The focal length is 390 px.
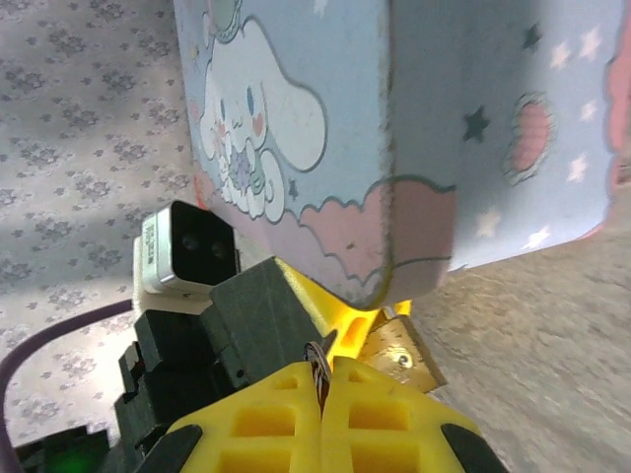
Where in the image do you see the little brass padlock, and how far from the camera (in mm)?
(399, 362), 124 mm

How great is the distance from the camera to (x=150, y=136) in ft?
2.190

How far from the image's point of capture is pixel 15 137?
0.587m

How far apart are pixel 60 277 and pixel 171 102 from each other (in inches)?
13.67

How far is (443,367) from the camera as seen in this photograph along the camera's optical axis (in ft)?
0.547

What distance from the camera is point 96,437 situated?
8.70 inches

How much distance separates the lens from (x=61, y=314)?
0.623m

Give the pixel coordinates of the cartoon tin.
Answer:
[296, 128]

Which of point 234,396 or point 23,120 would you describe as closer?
point 234,396

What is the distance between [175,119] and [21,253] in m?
0.327

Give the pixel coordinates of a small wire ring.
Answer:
(315, 359)

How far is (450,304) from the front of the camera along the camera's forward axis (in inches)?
6.21

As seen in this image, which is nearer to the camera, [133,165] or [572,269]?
[572,269]

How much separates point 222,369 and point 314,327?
0.047 m

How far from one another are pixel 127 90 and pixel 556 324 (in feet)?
2.354

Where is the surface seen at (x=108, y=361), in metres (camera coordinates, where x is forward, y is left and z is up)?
(0.661, 0.360, -0.215)

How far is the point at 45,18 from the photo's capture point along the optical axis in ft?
1.956

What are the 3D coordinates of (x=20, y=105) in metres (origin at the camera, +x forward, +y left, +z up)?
(0.587, 0.457, 0.202)

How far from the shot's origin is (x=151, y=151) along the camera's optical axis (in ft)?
2.196
